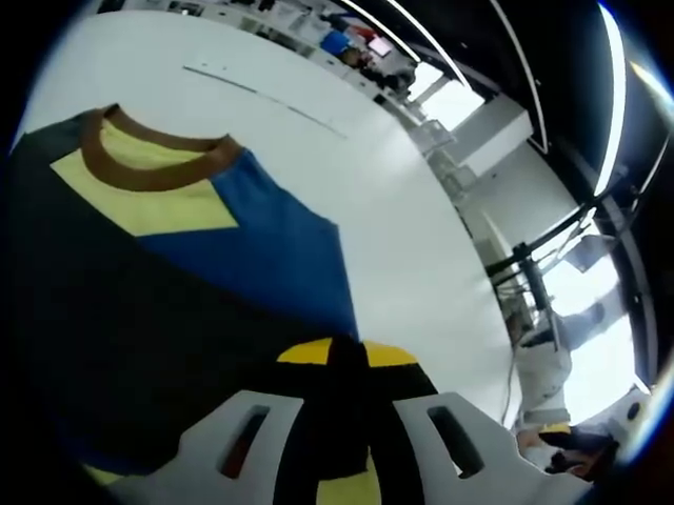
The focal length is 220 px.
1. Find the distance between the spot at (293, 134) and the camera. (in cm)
about 23.3 cm
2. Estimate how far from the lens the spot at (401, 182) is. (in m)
about 0.389 m
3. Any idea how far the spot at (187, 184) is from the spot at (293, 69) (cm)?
about 49.0 cm
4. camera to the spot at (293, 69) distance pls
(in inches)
about 16.0 in
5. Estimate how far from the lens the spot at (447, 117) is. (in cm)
about 423.5 cm
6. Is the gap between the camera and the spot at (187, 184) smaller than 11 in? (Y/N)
Y
